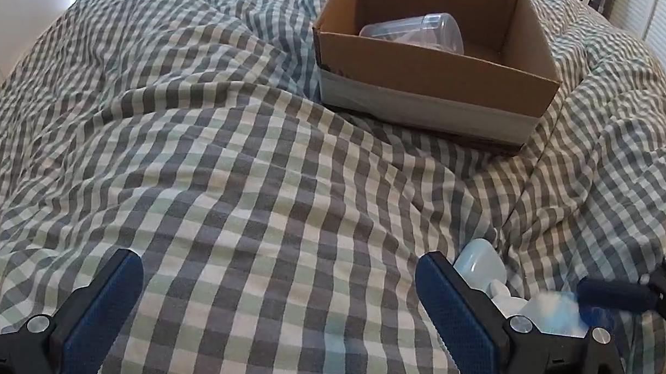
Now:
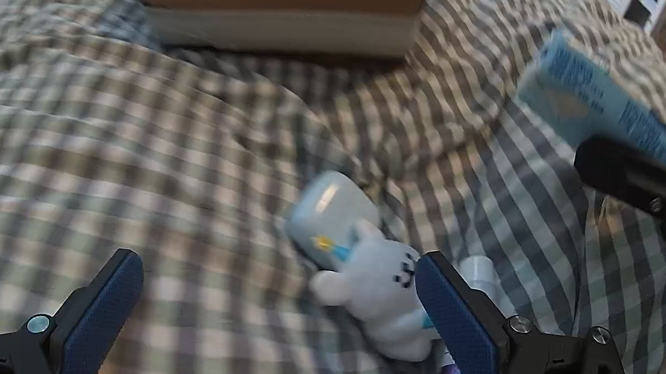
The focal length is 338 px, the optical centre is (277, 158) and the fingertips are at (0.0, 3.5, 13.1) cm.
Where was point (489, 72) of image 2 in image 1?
[582, 163]
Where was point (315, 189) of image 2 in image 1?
[469, 251]
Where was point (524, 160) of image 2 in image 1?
[605, 236]
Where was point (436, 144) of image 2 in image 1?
[545, 221]
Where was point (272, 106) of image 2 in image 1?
[434, 179]
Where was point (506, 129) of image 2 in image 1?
[592, 212]
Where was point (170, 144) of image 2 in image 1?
[377, 207]
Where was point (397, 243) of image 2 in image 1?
[516, 298]
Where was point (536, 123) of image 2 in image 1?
[614, 207]
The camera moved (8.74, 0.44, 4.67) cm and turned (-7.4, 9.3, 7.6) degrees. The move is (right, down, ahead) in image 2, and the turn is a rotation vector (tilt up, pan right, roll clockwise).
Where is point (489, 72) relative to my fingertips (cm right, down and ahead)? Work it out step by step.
Same point in image 1: (582, 163)
Lens distortion: too large to triangulate
Depth by eye ≈ 22.6 cm
Right of the camera ≈ 17.1 cm
Down from the camera ≈ -7.0 cm
From the fingertips = (right, down, depth) − fingertips = (17.1, -7.0, 22.6) − (0.0, 3.5, 13.1) = (17.1, -10.5, 9.5) cm
Between the fingers? no
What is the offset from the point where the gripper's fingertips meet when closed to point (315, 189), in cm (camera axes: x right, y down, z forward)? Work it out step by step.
Same point in image 1: (469, 251)
Lens distortion: too large to triangulate
Depth by eye ≈ 18.3 cm
Right of the camera = (x − centre x) × depth ÷ focal length = (315 − 277) × 18.3 ÷ 338 = 2.1 cm
Down from the camera = (y − centre y) × depth ÷ focal length = (189 − 158) × 18.3 ÷ 338 = 1.7 cm
From the fingertips = (right, down, depth) − fingertips = (2.1, 1.7, 18.3) − (0.0, 3.5, 13.1) = (2.1, -1.8, 5.2) cm
Between the fingers? no
